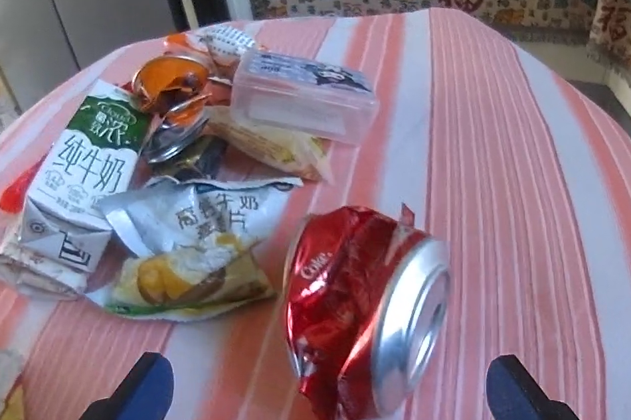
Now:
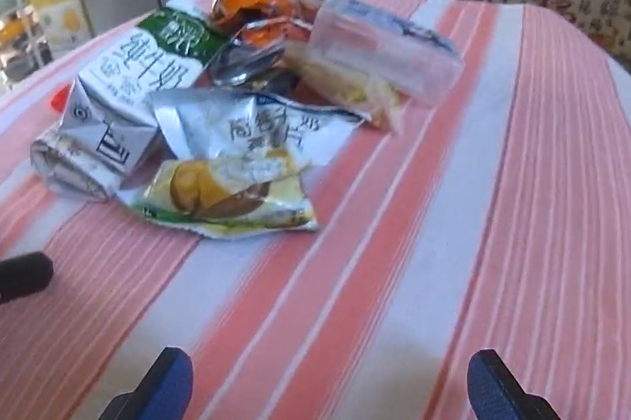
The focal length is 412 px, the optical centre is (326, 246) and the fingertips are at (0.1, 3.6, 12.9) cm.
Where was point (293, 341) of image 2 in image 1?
[278, 401]
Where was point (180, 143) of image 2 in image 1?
[136, 242]
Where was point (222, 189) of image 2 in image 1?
[185, 281]
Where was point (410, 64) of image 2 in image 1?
[328, 110]
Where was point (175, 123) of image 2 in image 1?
[127, 224]
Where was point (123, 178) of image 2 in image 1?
[89, 275]
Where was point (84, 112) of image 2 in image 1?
[40, 226]
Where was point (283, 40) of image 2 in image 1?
[207, 109]
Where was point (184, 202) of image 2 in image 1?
[153, 296]
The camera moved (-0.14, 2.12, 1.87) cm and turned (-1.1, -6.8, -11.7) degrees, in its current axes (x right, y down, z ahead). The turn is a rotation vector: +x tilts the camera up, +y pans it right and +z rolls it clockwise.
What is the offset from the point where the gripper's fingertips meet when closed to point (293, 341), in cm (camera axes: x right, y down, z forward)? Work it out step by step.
Same point in image 1: (278, 401)
Lens distortion: too large to triangulate
Depth ≈ 13.2 cm
Right of the camera = (x − centre x) × depth / focal length = (293 − 326) × 13.2 / 412 = -1.1 cm
Down from the camera = (y − centre y) × depth / focal length = (341 − 246) × 13.2 / 412 = 3.0 cm
Offset = (right, down, depth) − fingertips = (-1.1, 3.0, 13.2) − (0.1, 3.6, 12.9) = (-1.2, -0.6, 0.3) cm
If I closed now, would that point be between the fingertips? yes
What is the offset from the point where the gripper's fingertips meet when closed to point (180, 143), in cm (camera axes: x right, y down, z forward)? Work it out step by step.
Same point in image 1: (136, 242)
Lens distortion: too large to triangulate
Depth ≈ 14.7 cm
Right of the camera ≈ -5.6 cm
Down from the camera ≈ -3.9 cm
Offset = (right, down, depth) − fingertips = (-5.6, -3.9, 14.7) − (0.1, 3.6, 12.9) = (-5.7, -7.5, 1.8) cm
If I closed now, would that point be between the fingertips? no
